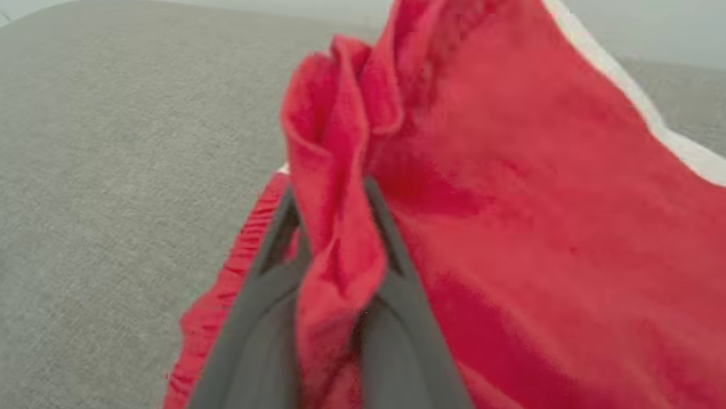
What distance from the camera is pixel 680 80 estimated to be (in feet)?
0.905

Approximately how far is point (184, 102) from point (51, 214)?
10.6 centimetres

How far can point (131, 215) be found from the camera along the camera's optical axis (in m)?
0.276

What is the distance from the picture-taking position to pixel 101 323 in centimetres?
23.0

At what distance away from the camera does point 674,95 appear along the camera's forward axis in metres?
0.267

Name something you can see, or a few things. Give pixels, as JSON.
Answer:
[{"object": "garment", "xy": [590, 271]}]

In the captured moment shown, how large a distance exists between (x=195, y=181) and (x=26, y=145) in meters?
0.159

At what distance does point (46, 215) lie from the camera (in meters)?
0.295

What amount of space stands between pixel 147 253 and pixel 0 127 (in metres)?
0.235

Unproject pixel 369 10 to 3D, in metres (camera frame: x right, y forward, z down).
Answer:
(0.006, 0.564, -0.200)

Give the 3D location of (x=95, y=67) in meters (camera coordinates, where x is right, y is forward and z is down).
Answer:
(-0.216, 0.437, -0.110)

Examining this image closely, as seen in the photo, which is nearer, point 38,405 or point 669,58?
point 38,405

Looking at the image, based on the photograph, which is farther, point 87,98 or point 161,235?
point 87,98

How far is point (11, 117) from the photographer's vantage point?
1.338 feet

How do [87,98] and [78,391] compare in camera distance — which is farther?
[87,98]

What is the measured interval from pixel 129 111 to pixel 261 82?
0.092m

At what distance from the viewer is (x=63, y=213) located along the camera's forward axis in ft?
0.961

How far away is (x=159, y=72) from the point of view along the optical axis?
15.65 inches
